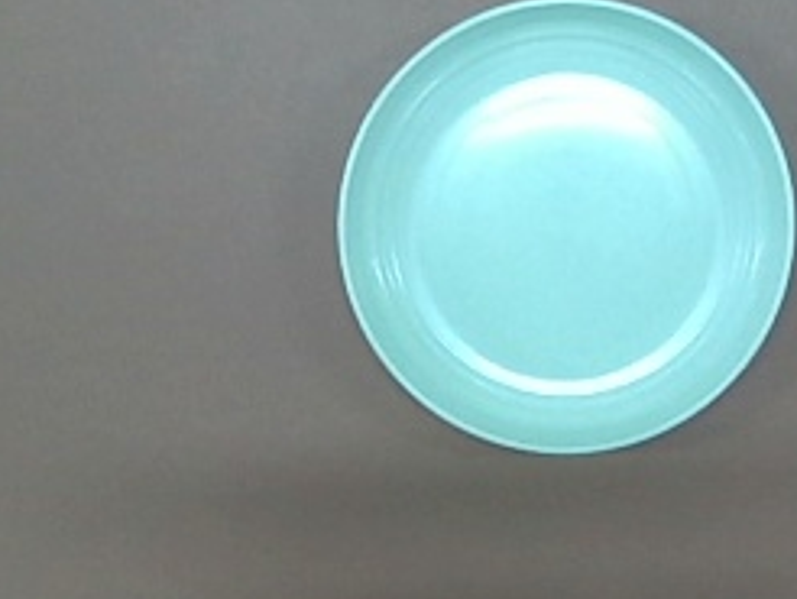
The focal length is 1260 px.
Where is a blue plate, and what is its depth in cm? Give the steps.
Location: (565, 202)
Edge pixels: (338, 225), (792, 225)
Apparent span = 792 − 338 = 454 px
Physical span ≈ 19.6 cm
Depth = focal length × physical span / apparent span = 1260 × 19.6 / 454 = 54.4 cm
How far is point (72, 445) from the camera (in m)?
0.587
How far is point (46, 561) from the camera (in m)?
0.594
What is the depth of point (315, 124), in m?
0.566
